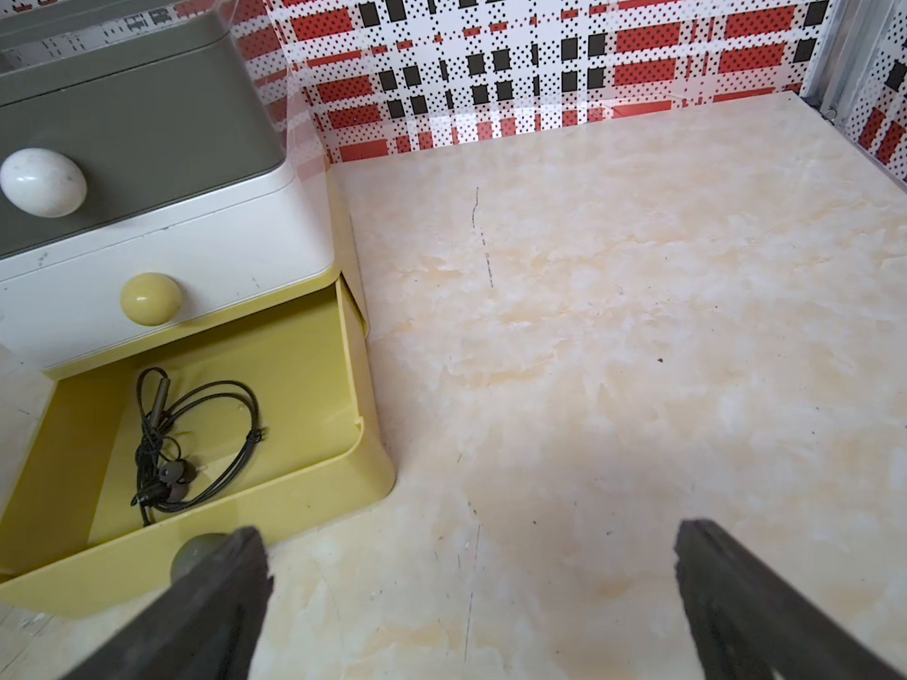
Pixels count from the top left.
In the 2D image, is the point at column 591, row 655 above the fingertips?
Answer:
no
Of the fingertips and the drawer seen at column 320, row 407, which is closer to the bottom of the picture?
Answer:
the fingertips
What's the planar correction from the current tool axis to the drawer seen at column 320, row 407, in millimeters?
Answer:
left 108mm and down 108mm
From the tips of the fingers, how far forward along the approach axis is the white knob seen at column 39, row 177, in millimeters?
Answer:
approximately 133mm
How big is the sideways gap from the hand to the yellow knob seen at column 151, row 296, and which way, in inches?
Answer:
left 7.1in
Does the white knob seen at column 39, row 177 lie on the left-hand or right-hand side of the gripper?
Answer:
left
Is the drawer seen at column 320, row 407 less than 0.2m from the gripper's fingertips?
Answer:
no
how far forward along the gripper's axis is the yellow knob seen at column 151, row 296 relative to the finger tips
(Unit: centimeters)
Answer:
approximately 15.9cm
